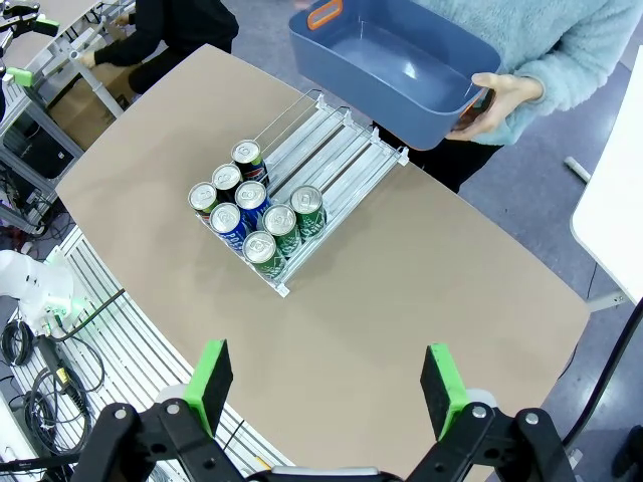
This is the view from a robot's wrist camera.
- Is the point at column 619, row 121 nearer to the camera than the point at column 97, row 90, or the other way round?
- the point at column 619, row 121
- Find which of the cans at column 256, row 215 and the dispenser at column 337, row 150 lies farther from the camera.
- the dispenser
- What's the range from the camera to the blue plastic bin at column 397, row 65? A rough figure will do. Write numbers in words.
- twenty-one inches
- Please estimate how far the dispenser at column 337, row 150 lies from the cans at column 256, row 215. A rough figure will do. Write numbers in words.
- ten inches
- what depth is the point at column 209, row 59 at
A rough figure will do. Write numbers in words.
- thirty-four inches
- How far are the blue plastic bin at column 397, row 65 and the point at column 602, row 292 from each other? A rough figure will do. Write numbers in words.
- sixty-seven inches
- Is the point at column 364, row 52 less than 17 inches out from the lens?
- no
